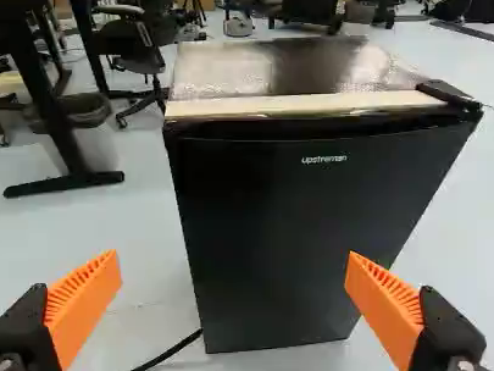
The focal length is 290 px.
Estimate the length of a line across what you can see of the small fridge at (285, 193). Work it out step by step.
Real span ~ 45.6 cm
Opposite edges: (178, 199), (439, 186)
Span in the image = sqrt((439 - 178)**2 + (199 - 186)**2) = 261 px
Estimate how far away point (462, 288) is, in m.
1.065
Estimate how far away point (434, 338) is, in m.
0.111
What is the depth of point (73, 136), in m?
1.256
